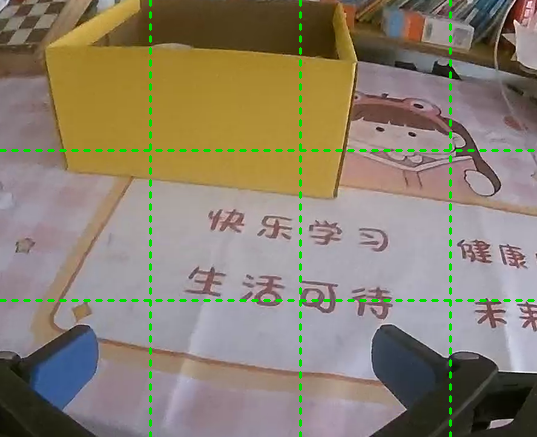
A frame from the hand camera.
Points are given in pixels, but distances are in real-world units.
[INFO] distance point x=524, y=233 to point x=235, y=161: 0.26 m
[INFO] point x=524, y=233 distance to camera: 0.35 m
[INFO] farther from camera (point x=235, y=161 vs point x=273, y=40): Point x=273, y=40
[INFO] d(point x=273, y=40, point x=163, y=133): 0.21 m
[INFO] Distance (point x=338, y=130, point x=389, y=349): 0.23 m
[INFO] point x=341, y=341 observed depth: 0.26 m
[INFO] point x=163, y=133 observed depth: 0.34 m
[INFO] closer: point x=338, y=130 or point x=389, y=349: Point x=389, y=349
